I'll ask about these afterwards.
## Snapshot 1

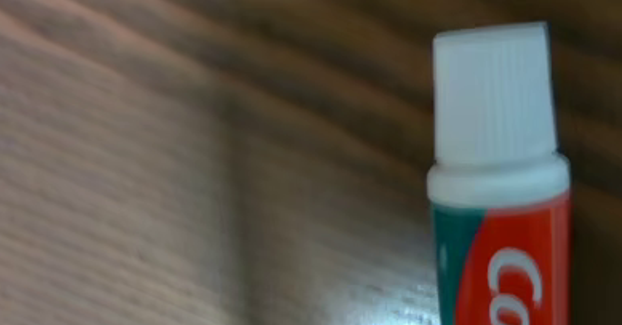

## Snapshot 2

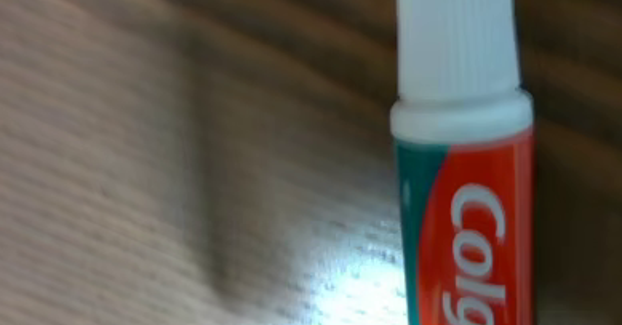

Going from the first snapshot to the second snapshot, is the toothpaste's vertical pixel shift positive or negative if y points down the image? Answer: negative
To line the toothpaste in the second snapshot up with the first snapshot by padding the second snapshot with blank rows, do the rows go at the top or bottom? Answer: top
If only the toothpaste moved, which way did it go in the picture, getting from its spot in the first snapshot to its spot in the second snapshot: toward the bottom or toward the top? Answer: toward the top
